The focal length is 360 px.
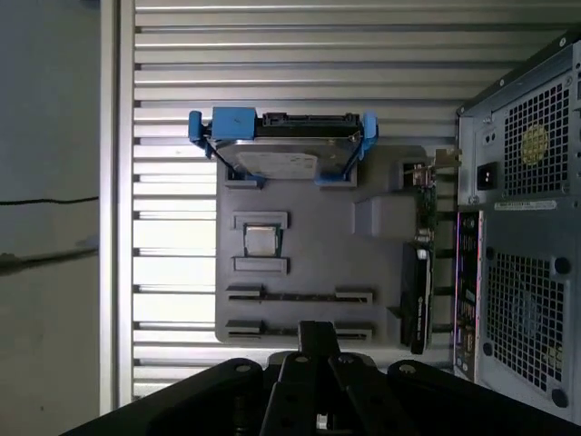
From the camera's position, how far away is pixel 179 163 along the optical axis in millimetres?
379

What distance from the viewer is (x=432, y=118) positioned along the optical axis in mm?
373

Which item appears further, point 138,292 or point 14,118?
point 14,118

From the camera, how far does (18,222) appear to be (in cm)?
120.4

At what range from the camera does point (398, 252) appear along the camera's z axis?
0.367 meters

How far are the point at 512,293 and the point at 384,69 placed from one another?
0.248 meters

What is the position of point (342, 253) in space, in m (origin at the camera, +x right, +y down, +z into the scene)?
(0.053, 0.032, 0.368)

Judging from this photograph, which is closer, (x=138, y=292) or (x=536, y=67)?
(x=536, y=67)

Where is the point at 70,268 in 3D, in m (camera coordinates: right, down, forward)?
(-0.740, 0.155, 1.191)

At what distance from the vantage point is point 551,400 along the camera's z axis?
227mm

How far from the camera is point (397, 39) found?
0.373 m

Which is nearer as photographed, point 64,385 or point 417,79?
point 417,79

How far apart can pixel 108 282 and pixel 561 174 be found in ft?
1.351

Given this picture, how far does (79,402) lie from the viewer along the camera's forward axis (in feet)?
3.899

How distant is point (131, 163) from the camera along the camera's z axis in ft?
1.245

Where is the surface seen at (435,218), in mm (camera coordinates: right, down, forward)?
(117, -3, 291)

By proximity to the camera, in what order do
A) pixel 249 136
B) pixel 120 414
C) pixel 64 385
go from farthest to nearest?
pixel 64 385
pixel 249 136
pixel 120 414

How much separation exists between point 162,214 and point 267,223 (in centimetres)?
11.5

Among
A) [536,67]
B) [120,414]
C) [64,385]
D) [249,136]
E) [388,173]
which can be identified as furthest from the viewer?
[64,385]

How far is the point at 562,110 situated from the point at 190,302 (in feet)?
1.179

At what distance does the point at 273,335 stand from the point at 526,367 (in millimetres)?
216

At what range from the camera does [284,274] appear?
363mm

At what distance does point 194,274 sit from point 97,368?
3.497 feet
